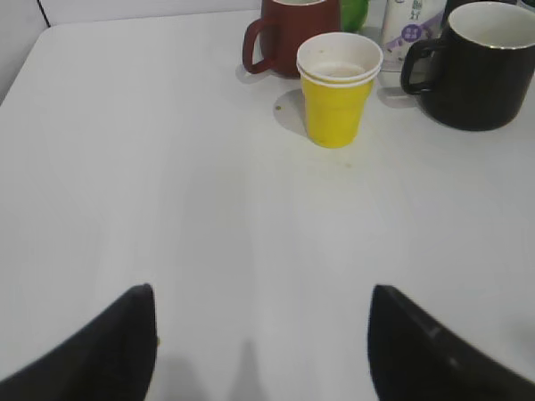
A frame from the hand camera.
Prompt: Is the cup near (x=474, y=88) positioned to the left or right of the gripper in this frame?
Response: Right

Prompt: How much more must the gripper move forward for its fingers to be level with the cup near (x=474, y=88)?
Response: 293 millimeters

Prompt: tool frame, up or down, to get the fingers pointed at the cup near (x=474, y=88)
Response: Up

